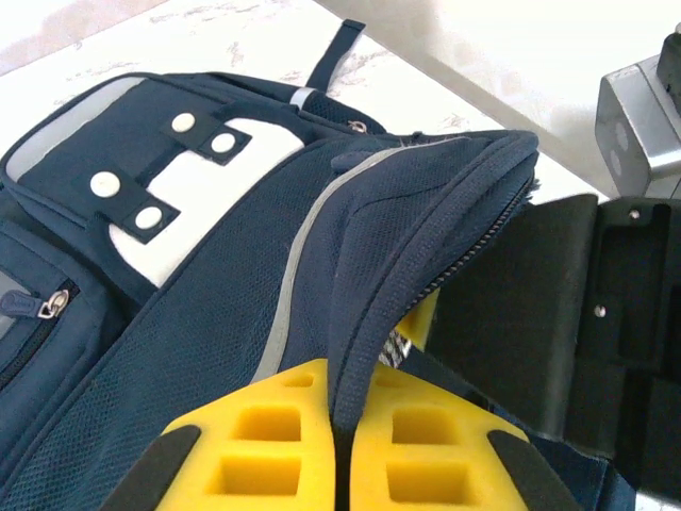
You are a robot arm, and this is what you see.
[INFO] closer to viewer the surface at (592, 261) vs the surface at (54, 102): surface at (592, 261)
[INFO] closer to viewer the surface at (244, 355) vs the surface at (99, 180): surface at (244, 355)
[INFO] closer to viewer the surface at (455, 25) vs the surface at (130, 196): surface at (130, 196)
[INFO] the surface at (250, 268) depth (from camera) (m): 0.196
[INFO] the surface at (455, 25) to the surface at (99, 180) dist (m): 0.400
